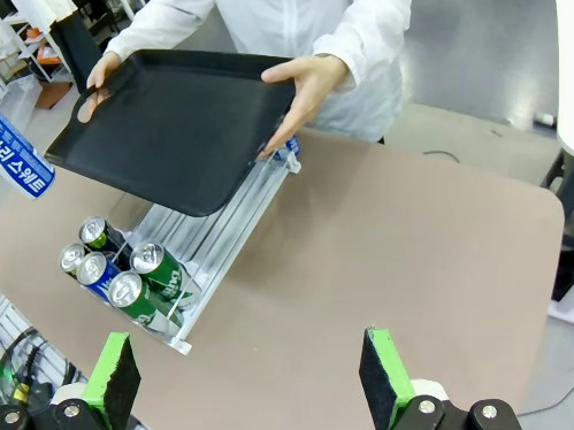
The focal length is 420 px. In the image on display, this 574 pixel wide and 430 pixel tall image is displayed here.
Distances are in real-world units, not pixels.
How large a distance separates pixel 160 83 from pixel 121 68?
10.3 centimetres

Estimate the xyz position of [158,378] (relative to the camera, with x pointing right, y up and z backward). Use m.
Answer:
(-0.192, -0.250, -0.582)

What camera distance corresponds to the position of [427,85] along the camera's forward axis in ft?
6.804

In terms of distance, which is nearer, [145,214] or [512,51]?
[145,214]

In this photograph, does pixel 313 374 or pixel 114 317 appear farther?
pixel 114 317

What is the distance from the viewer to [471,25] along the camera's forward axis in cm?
230.2

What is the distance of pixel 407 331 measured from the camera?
542 mm

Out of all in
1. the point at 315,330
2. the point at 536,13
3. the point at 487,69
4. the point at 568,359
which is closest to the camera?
the point at 315,330

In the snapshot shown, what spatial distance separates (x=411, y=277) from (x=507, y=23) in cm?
247.0

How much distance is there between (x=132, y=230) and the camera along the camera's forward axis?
755 mm

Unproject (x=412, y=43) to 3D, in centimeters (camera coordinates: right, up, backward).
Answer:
(76.8, 102.9, -230.8)

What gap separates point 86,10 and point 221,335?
346.6 centimetres

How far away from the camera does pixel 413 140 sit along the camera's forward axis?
1.884 metres

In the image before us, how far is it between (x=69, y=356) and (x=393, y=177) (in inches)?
25.16

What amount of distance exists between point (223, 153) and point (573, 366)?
1484mm

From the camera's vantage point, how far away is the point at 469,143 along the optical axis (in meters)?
1.800

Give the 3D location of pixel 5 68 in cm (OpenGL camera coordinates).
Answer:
(-267.4, 140.8, -318.5)

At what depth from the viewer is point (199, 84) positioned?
25.43 inches

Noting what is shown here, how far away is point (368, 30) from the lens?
541 mm

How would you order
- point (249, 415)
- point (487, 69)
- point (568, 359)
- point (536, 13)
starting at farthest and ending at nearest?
point (536, 13) > point (487, 69) > point (568, 359) > point (249, 415)

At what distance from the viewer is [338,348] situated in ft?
1.808

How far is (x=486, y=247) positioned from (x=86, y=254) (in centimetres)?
58.7

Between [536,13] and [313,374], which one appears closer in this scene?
[313,374]
